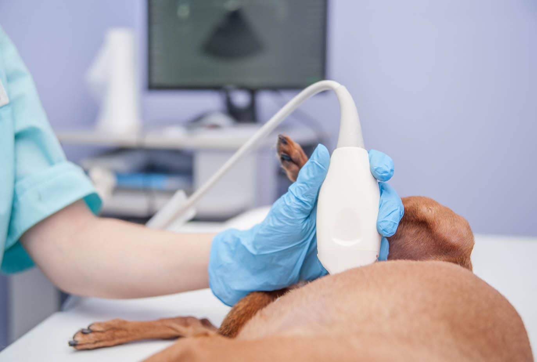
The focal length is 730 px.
- check: width of the blue latex glove < 6 inches?
1: Yes
2: No
- 1
- farther from camera: the blue latex glove or the monitor stand?
1: the monitor stand
2: the blue latex glove
- 1
- Between the monitor stand at <241, 109> and the blue latex glove at <290, 235>, how far is it?
1: 39 inches
2: 76 inches
- 1
